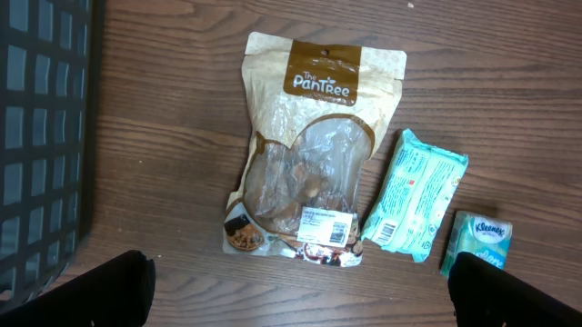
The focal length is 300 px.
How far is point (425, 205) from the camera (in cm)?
30.1
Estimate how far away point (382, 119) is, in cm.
29.1
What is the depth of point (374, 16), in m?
0.302
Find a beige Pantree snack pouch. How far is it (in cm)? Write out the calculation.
Position in the image: (324, 89)
Edge pixels: (298, 257), (326, 45)
Apparent size = √((326 − 298)² + (257 − 45)²) = 214 px
Physical size ≈ 21.6 cm
Distance = focal length × physical size / apparent size = 300 × 21.6 / 214 = 30.3 cm
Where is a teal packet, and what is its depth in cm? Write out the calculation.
Position in the image: (427, 168)
Edge pixels: (390, 251), (435, 146)
Apparent size = √((435 − 390)² + (251 − 146)²) = 114 px
Physical size ≈ 11.8 cm
Distance = focal length × physical size / apparent size = 300 × 11.8 / 114 = 31.1 cm
